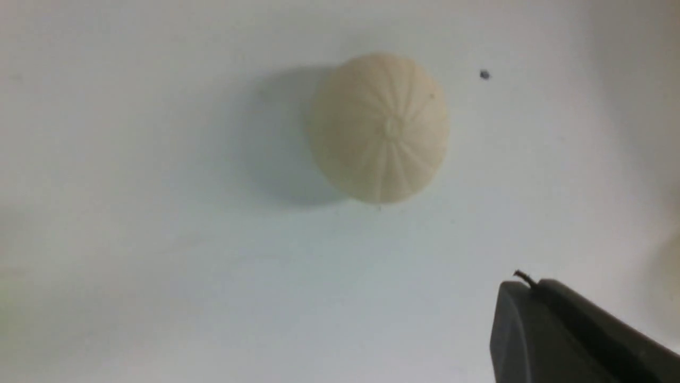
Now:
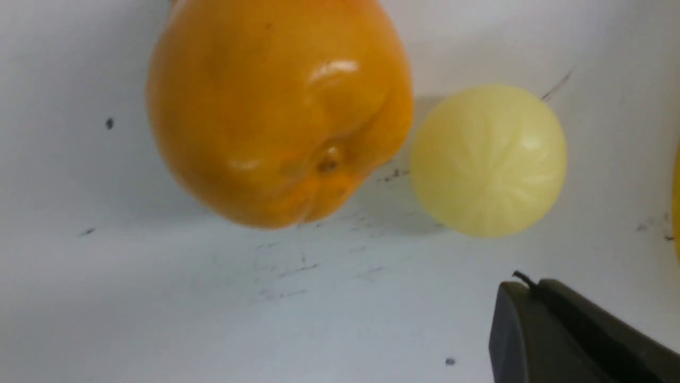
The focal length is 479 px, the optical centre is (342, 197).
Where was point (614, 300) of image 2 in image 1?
[630, 51]
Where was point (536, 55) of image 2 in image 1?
out of view
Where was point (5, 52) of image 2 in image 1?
out of view
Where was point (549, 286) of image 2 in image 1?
on the gripper
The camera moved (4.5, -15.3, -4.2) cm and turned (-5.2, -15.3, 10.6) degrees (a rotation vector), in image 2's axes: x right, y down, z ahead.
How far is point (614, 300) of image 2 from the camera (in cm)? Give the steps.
Same point in image 1: (630, 51)
Lens distortion: small
Corrected for the turn = (630, 51) rotated by (5.2, 15.3, -10.6) degrees = (812, -119)
Parallax in y = -119 − 300 = -419 px
Pixels from centre = -119 − 197 = -316 px
Depth = (focal length × move down − pixels from centre × move ahead) ÷ parallax = (479 × (-15.3) − (-316) × (-4.2)) ÷ (-419) = (-7328.7 − 1327.2) ÷ (-419) = -8655.9 ÷ (-419) = 20.7 cm
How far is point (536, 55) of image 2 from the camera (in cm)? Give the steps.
Same point in image 1: out of view, so can't triangulate
Estimated depth ≈ 19.1 cm
